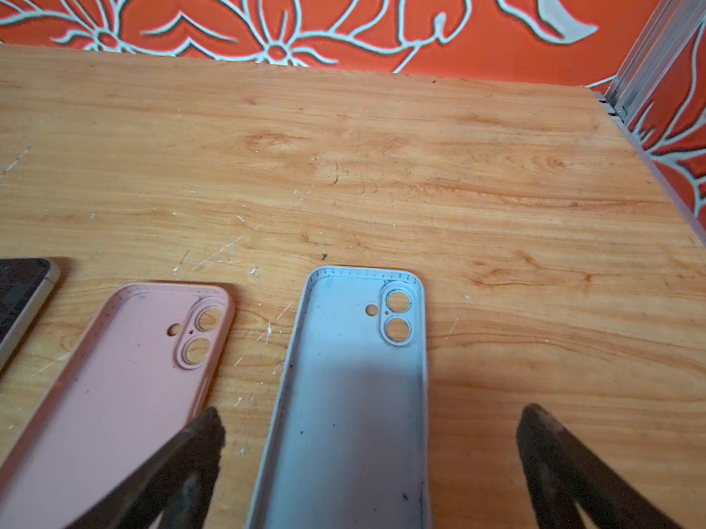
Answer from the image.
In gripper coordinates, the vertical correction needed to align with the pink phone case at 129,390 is 46 mm down.
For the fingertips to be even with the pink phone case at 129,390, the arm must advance 49 mm.
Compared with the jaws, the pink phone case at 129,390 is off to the left.
